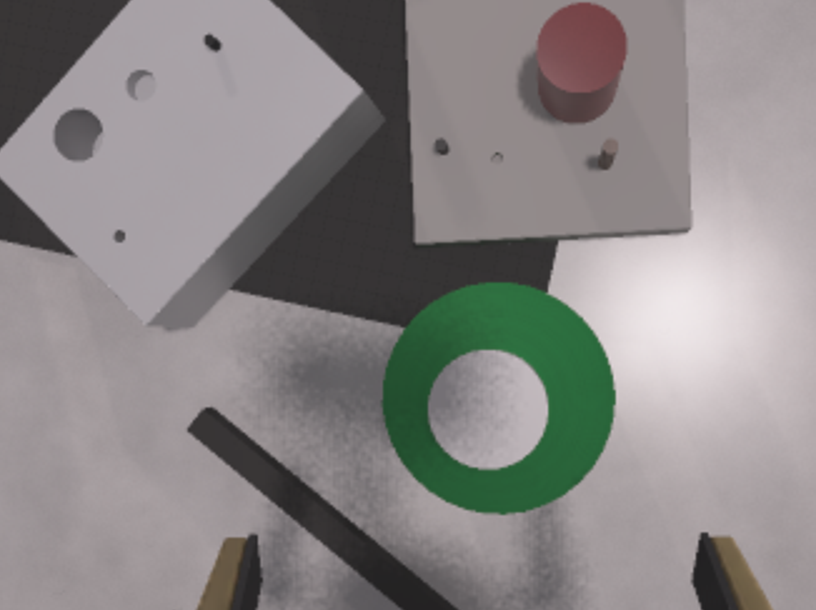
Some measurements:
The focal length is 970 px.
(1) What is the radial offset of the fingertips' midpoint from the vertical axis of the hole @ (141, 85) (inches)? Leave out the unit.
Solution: 7.4
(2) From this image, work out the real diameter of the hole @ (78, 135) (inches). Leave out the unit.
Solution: 0.8
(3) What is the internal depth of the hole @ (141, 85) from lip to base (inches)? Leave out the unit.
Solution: 0.3
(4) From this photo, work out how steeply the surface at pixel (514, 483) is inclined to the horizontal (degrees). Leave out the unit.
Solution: 54
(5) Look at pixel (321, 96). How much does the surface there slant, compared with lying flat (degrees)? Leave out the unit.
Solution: 0
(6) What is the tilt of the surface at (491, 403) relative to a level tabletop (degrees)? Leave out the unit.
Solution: 0
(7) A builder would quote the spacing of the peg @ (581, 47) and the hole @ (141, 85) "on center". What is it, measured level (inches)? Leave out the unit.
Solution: 6.2
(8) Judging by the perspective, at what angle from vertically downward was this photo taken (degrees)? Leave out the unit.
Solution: 8
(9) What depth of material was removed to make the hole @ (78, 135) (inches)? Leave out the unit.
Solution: 1.3
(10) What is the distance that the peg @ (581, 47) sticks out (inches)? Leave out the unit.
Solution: 1.8
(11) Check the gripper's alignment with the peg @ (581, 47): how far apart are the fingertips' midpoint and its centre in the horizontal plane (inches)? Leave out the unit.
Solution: 5.4
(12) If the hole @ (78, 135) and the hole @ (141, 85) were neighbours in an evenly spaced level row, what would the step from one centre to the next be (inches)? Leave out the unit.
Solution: 1.2
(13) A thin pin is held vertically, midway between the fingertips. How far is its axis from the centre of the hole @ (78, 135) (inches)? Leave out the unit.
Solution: 7.8
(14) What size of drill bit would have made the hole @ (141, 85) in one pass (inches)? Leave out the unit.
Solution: 0.5
